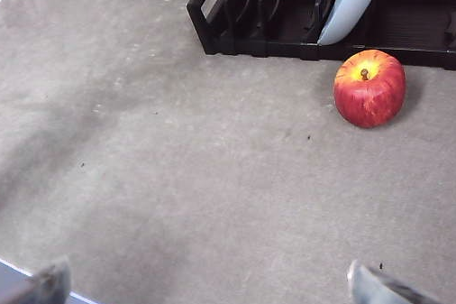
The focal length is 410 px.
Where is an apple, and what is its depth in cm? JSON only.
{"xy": [369, 87], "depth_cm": 39.1}
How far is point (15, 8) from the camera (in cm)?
84.3
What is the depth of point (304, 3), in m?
0.56
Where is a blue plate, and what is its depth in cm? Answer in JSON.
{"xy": [351, 9], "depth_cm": 39.7}
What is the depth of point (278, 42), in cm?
52.0
